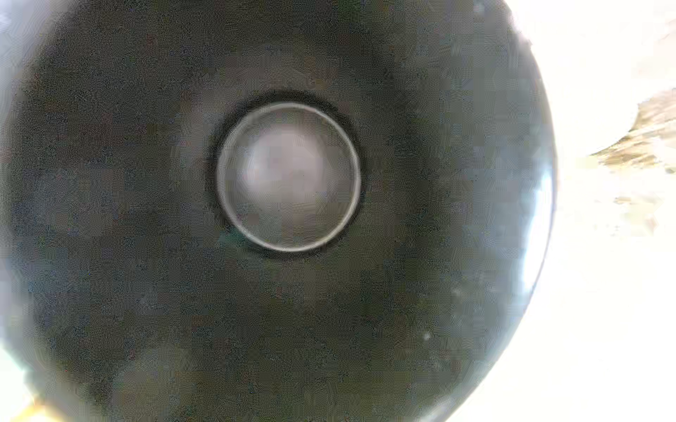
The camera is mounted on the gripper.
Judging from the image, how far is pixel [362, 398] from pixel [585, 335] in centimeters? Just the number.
25.7

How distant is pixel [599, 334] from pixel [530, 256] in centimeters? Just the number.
22.9

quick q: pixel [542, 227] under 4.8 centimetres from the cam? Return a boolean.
false

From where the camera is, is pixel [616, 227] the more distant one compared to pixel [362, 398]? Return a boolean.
true

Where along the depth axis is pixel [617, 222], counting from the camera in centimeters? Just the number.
21.1

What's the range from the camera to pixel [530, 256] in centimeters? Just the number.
6.2

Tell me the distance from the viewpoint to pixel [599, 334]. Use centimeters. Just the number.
19.5

